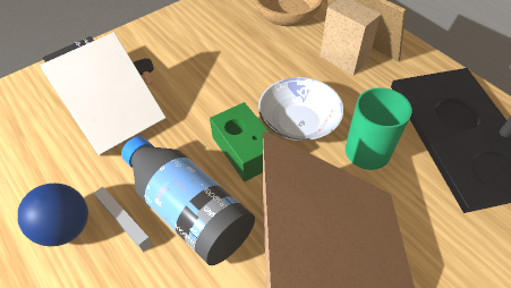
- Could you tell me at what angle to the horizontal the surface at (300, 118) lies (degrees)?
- 0 degrees.
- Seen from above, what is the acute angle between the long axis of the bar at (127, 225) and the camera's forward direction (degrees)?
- 43 degrees.
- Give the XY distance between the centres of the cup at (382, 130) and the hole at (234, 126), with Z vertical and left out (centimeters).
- 14 centimeters.
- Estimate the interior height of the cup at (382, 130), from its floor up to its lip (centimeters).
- 6 centimeters.
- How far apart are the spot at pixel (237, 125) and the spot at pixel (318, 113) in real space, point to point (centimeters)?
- 10 centimeters.
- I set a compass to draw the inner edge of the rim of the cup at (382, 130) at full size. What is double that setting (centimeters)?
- 5 centimeters.
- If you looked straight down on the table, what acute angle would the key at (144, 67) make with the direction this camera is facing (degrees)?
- 21 degrees.
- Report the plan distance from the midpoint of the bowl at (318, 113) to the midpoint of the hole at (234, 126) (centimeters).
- 8 centimeters.
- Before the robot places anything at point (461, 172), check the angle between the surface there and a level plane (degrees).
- 0 degrees.
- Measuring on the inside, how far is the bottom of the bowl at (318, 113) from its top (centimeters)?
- 2 centimeters.
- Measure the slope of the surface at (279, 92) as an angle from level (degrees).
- 47 degrees.
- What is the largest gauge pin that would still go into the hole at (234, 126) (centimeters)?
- 2 centimeters.
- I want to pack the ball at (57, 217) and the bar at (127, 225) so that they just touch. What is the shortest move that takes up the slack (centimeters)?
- 1 centimeter.
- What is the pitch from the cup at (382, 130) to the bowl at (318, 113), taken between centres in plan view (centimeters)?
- 8 centimeters.
